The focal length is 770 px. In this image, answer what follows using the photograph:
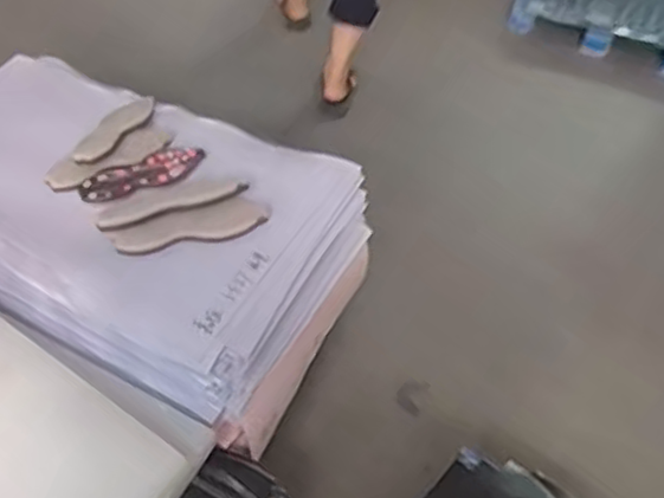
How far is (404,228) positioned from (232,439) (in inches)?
47.15

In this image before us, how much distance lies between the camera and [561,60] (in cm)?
274.4

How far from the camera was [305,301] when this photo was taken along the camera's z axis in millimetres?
1457

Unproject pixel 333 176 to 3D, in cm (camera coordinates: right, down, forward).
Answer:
(-0.2, -14.6, 157.0)

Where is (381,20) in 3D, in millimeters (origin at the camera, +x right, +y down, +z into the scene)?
(139, -674, 2296)

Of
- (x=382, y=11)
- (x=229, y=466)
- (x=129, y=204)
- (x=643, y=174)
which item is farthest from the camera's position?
(x=643, y=174)

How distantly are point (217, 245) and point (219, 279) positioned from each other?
84 millimetres

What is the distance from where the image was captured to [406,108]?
93.25 inches

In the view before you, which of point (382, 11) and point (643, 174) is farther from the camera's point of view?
point (643, 174)

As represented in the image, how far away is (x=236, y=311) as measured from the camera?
1.311m

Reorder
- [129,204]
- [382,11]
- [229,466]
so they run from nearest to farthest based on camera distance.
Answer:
[229,466] < [129,204] < [382,11]

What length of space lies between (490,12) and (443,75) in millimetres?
585

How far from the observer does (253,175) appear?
156.8 cm

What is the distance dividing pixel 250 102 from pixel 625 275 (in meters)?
1.146

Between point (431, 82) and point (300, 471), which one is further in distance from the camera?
point (431, 82)

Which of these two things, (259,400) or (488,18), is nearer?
(259,400)

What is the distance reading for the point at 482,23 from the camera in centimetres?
271.0

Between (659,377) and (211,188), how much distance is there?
1.372m

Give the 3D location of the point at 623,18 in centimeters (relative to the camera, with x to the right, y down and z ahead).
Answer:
(93.8, -76.2, 268.6)

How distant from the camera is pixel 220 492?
127.4cm

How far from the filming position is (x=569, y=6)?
2.735 m

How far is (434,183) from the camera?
239.3cm

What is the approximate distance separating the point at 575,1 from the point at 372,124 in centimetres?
90.3
